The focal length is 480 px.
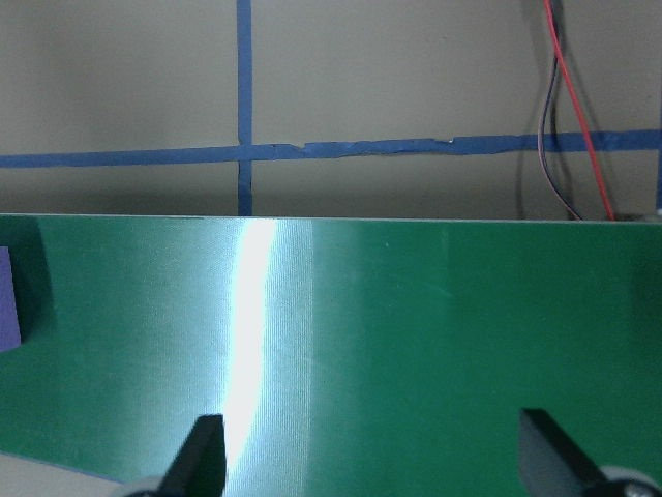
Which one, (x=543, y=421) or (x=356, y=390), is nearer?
(x=543, y=421)

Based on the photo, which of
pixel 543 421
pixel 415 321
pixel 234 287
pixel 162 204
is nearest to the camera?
pixel 543 421

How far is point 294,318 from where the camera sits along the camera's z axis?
23.5cm

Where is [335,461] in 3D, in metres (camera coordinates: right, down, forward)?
(0.000, 0.103, 0.231)

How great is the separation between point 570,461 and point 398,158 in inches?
7.77

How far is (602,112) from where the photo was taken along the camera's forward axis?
0.25 meters

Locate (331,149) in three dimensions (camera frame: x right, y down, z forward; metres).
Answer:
(-0.002, -0.060, 0.294)

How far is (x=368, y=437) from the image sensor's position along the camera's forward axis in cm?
22.5

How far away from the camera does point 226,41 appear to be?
0.31 m

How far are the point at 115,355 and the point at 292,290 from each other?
0.12 meters

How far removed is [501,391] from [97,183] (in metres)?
0.31

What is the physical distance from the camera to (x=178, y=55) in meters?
0.32

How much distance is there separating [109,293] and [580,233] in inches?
9.43

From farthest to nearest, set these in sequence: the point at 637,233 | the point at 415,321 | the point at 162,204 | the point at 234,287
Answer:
1. the point at 162,204
2. the point at 234,287
3. the point at 415,321
4. the point at 637,233

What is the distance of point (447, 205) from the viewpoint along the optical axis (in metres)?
0.28

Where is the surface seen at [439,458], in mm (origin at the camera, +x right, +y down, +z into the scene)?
(47, 95, 216)

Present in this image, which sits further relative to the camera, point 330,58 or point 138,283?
point 330,58

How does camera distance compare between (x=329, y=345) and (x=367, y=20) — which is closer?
(x=329, y=345)

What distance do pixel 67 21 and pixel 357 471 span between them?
0.36 metres

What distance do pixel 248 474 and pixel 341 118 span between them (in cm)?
20.6

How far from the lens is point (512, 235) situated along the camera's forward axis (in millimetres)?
201

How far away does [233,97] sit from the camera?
0.31 m

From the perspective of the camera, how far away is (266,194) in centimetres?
31.0
